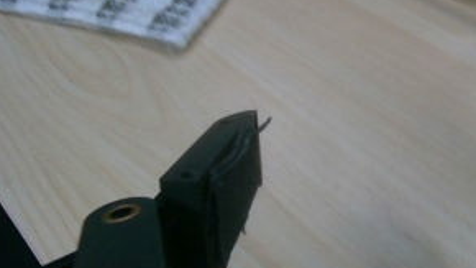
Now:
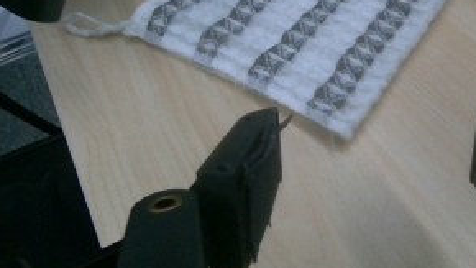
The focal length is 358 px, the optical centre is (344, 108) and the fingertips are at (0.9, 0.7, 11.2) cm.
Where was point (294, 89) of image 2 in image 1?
[136, 19]
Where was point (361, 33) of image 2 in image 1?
out of view
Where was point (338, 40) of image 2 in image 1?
out of view
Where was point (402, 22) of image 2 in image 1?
out of view
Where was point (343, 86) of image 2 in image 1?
[178, 12]
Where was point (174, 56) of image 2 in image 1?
[30, 18]
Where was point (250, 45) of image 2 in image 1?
out of view
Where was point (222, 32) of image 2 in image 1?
out of view
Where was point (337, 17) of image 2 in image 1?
out of view
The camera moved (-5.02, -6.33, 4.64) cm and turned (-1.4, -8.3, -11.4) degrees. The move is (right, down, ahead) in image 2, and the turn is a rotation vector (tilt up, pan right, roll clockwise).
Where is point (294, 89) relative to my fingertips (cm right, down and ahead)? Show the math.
Same point in image 1: (136, 19)
Lens distortion: small
With the camera's turn undone = (136, 19) rotated by (1.4, 8.3, 11.4) degrees = (220, -16)
Parallax in y = -16 − 89 = -105 px
Pixels from centre = -16 − 108 = -124 px
Depth = (focal length × move down − pixels from centre × move ahead) ÷ parallax = (358 × (-6.33) − (-124) × 4.64) ÷ (-105) = (-2266.14 − (-575.36)) ÷ (-105) = -1690.78 ÷ (-105) = 16.1 cm
Right of the camera = (x − centre x) × depth ÷ focal length = (294 − 344) × 16.1 ÷ 358 = -2.2 cm
Down from the camera = (y − centre y) × depth ÷ focal length = (89 − 108) × 16.1 ÷ 358 = -0.9 cm
Offset = (right, down, depth) − fingertips = (-2.2, -0.9, 16.1) − (0.9, 0.7, 11.2) = (-3.1, -1.6, 4.9) cm
Is that point where the fingertips would close? no
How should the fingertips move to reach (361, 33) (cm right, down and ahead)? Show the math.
Same point in image 1: out of view, so can't triangulate
Depth by eye ≈ 18.0 cm
Right of the camera = (x − centre x) × depth ÷ focal length = (361 − 344) × 18.0 ÷ 358 = 0.9 cm
Down from the camera = (y − centre y) × depth ÷ focal length = (33 − 108) × 18.0 ÷ 358 = -3.8 cm
Offset = (right, down, depth) − fingertips = (0.9, -3.8, 18.0) − (0.9, 0.7, 11.2) = (0.0, -4.5, 6.8) cm
Is that point where the fingertips would close? no
